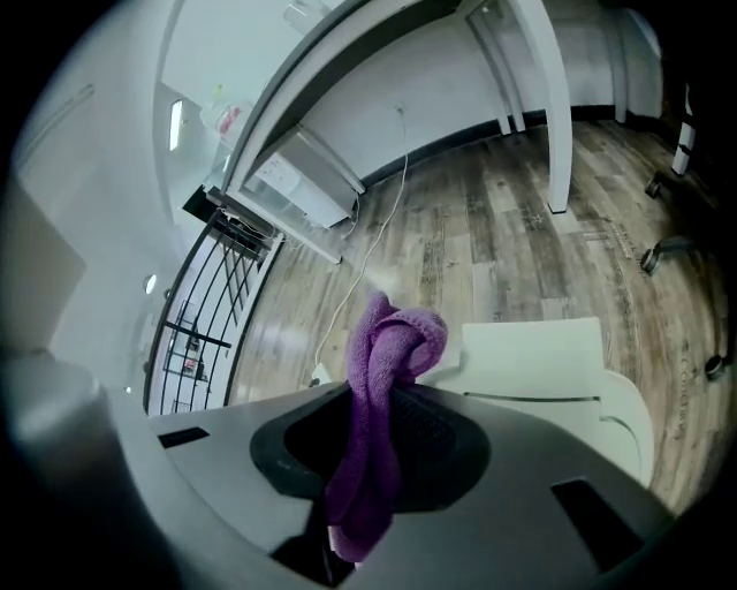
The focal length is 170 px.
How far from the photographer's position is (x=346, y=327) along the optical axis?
0.797 m

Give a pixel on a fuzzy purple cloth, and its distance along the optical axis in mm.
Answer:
(387, 369), 95 mm

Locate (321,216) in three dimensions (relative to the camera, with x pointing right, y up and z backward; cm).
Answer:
(-39.8, 63.7, -129.1)

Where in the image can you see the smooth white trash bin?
(553, 369)

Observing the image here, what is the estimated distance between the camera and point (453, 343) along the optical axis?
48.2 cm

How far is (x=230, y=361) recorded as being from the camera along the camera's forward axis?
5.616ft

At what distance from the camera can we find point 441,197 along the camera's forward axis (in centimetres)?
75.3

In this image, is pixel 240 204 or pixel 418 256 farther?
pixel 240 204

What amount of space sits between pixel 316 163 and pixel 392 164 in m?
0.535

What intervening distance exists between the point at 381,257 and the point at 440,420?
813mm

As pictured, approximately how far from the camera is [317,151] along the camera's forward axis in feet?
3.300

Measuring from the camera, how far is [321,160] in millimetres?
1045

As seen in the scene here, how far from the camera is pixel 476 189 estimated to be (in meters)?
0.642

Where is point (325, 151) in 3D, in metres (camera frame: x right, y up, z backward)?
(-0.330, 1.023, -1.007)

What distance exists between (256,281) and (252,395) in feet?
5.184

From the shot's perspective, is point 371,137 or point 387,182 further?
point 387,182

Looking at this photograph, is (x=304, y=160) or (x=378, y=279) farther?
(x=304, y=160)

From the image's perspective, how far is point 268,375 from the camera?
110.9 cm

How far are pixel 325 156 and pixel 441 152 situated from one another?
805mm
